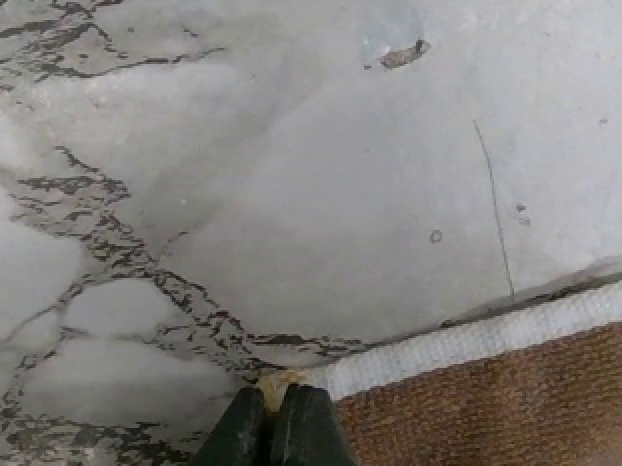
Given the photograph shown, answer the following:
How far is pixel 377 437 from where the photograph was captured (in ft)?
0.513

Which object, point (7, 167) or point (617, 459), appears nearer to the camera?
point (7, 167)

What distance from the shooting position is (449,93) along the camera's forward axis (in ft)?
0.477

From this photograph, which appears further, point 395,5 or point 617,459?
point 617,459

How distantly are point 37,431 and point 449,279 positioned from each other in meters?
0.077

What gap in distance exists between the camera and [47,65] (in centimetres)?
13.8

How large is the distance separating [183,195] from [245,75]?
2.2cm

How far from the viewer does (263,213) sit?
0.146m

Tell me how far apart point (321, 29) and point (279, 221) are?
32 millimetres

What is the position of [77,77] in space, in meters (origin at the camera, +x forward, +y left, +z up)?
(0.139, 0.037, 0.024)

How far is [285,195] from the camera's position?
0.479 ft

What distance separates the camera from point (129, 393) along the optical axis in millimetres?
150

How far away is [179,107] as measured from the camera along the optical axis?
0.463 feet

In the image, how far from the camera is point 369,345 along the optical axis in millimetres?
153

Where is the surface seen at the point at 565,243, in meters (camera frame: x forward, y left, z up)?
(0.153, -0.045, -0.002)

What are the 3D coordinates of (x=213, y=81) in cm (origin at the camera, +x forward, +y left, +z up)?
(14.1, 1.6, 2.4)

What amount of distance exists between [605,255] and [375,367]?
1.80 inches

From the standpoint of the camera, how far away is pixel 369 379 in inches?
6.06
